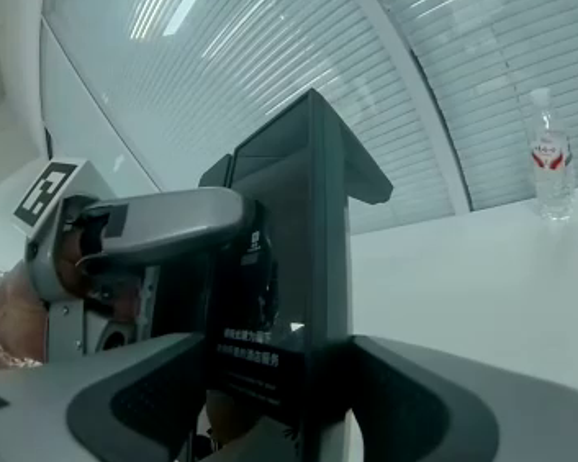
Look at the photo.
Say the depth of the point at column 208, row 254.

13.7 centimeters.

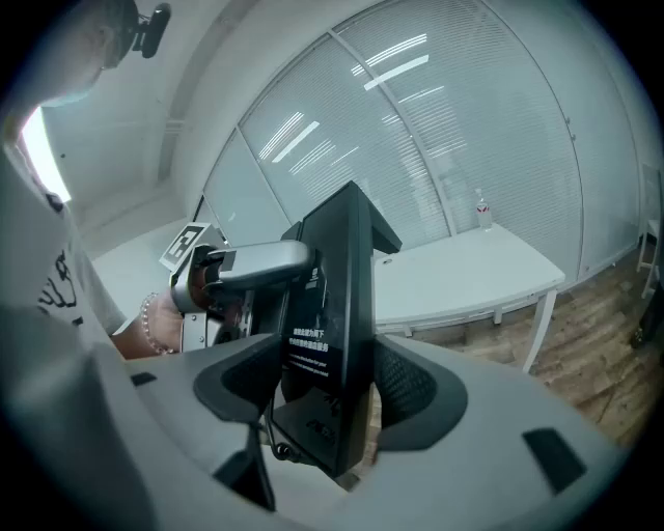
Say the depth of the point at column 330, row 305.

10.6 centimeters.

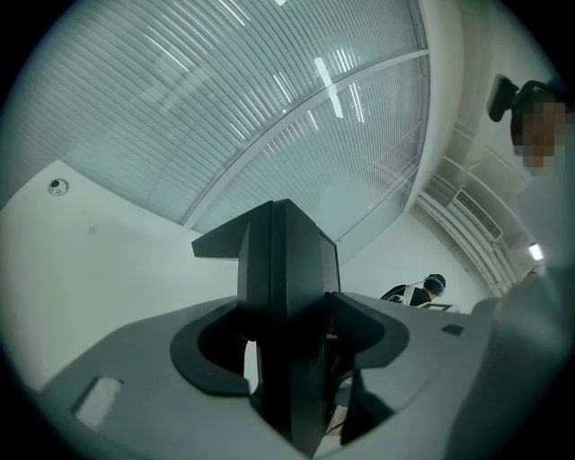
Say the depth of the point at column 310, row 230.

11.3 centimeters.

